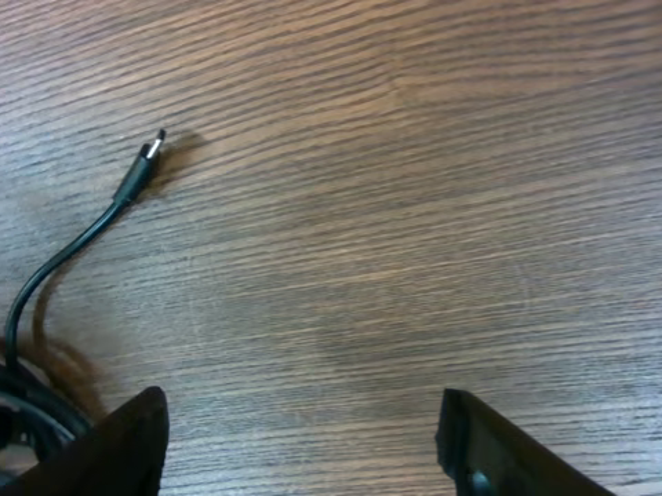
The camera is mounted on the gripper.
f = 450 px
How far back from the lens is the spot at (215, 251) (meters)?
0.142 meters
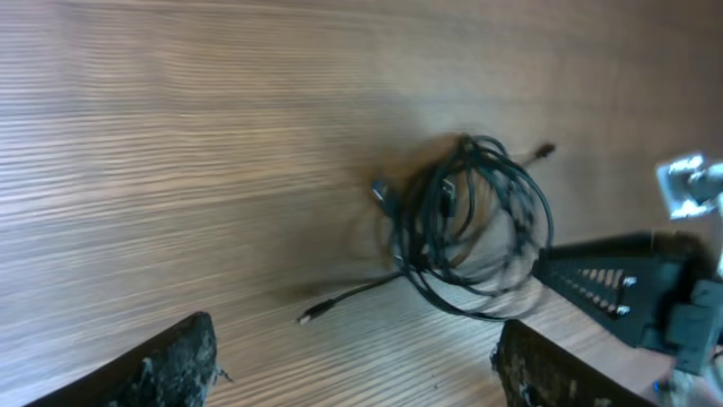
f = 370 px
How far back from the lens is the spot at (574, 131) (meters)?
0.374 meters
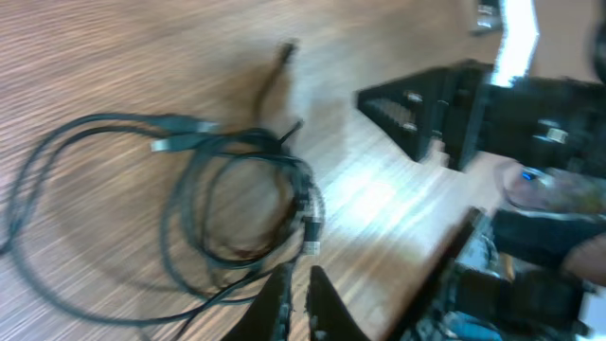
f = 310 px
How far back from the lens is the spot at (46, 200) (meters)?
0.181 meters
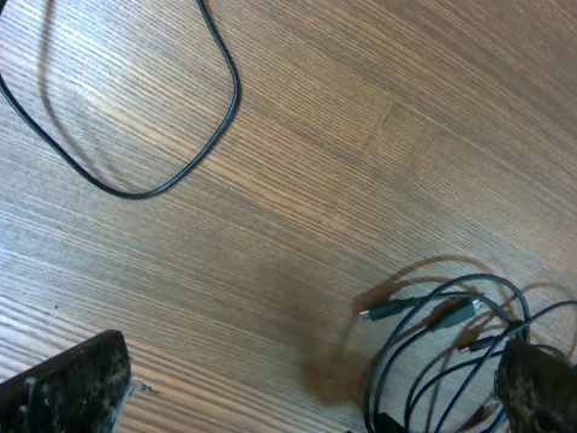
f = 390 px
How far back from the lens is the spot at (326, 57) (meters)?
0.240 meters
